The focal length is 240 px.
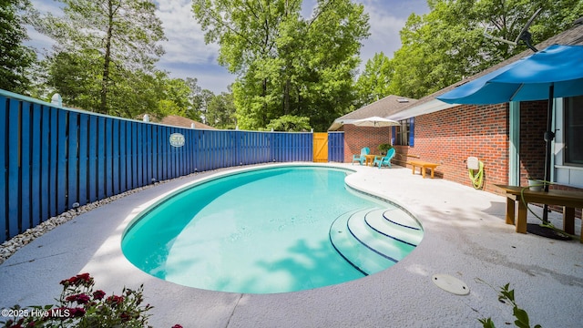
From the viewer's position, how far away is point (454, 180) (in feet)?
22.7

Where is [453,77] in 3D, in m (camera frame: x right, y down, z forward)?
(12.41, -6.61, 18.14)

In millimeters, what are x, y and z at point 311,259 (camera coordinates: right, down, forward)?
(297, 1378, 3420)

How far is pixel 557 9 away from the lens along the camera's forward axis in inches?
529

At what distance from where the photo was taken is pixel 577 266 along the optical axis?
7.52 ft

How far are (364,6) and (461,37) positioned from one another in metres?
9.01

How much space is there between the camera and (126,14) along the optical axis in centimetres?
1573

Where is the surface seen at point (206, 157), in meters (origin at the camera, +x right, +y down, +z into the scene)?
(-3.91, -0.31, 10.84)

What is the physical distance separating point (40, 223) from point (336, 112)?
20.2 meters

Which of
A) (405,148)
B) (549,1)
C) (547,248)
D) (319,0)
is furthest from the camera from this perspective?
(319,0)

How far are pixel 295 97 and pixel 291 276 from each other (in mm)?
19127

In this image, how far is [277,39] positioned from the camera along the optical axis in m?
18.0

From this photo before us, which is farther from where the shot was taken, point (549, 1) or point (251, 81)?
point (251, 81)

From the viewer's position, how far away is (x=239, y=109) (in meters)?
22.9

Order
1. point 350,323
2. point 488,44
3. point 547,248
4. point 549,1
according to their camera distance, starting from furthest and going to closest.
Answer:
point 488,44, point 549,1, point 547,248, point 350,323

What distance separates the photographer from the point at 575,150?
363 centimetres

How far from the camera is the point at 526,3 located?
1487 cm

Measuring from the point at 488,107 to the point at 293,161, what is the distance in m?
11.0

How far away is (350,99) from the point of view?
2119 cm

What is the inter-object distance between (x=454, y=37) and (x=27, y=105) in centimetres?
2080

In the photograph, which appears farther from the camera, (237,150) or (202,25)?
(202,25)

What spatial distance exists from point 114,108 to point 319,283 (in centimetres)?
2009
